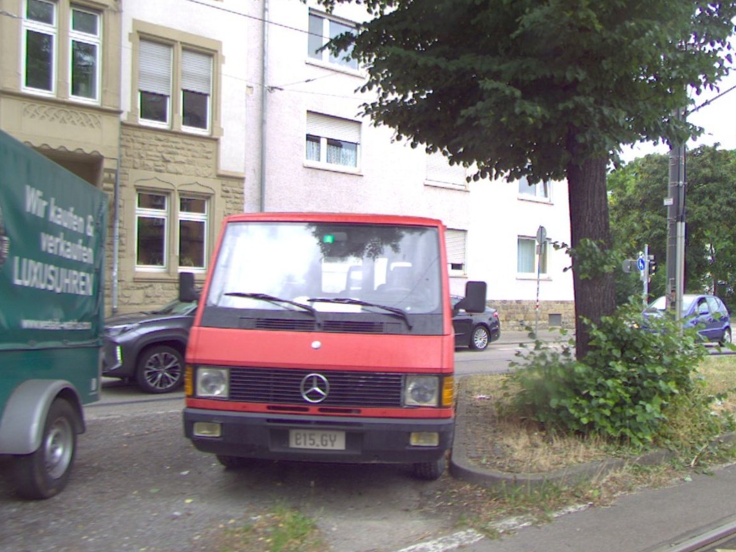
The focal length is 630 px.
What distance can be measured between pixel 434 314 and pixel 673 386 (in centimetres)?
299

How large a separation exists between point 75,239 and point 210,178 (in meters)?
12.0

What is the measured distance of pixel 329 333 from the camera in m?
3.95

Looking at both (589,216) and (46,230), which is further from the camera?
(589,216)

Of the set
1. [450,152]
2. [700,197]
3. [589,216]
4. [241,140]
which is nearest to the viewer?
[589,216]

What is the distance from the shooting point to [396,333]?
3.95m

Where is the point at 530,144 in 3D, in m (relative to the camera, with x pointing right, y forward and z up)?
(1.80, 7.02, 1.40)

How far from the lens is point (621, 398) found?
18.3 feet

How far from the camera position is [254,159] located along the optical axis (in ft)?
57.6

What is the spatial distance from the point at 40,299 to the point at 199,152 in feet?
41.5

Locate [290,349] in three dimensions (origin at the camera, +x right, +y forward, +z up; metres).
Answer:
(-0.48, 3.93, -0.44)

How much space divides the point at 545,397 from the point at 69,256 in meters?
4.14

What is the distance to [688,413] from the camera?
225 inches

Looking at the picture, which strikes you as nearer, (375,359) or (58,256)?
(375,359)

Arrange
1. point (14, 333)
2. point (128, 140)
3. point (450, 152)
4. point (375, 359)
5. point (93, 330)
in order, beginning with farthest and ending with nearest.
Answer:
point (128, 140), point (450, 152), point (93, 330), point (14, 333), point (375, 359)

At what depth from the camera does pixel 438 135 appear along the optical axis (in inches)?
274

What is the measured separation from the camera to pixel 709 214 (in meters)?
39.4

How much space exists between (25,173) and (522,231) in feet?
70.8

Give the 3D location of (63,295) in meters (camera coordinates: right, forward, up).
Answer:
(-2.38, 4.99, -0.15)

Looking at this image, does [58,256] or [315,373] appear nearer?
[315,373]

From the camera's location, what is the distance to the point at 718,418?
6141 millimetres

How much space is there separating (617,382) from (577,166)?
2043mm

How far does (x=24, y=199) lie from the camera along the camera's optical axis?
432 cm
